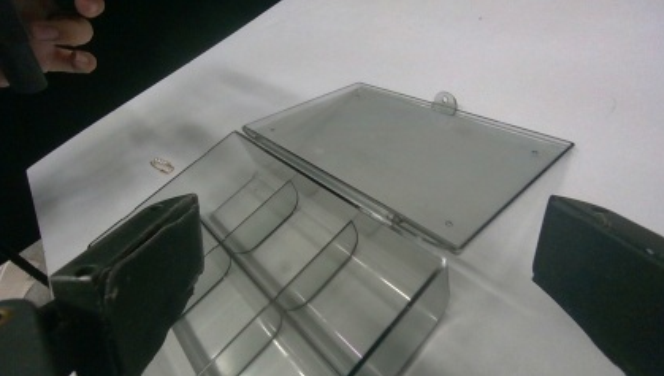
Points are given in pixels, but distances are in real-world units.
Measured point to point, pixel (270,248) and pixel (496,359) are 14.2 centimeters apart.
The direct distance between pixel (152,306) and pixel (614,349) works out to 8.7 centimeters.
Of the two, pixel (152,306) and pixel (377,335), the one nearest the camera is pixel (152,306).
